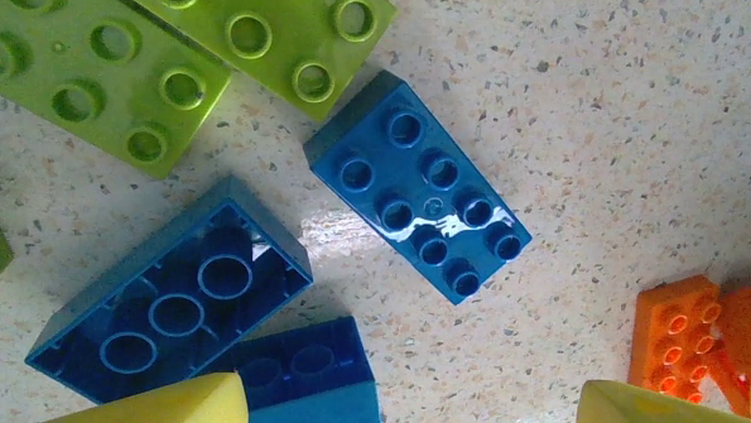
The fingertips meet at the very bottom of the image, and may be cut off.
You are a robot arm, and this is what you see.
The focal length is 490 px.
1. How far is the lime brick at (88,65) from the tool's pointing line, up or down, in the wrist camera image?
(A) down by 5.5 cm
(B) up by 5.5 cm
B
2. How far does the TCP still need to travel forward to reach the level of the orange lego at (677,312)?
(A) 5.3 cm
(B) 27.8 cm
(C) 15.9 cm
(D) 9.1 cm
D
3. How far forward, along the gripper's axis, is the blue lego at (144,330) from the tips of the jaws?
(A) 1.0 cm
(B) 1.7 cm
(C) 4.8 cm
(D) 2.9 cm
D
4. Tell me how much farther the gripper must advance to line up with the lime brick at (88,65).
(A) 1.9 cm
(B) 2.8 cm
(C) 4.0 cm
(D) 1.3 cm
C
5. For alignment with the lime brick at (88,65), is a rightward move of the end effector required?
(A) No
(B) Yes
A
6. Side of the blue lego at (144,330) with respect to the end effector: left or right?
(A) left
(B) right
A
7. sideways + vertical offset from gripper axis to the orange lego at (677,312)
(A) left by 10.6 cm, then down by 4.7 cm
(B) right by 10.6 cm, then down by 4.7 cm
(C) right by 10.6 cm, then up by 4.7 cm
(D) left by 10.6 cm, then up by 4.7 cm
B
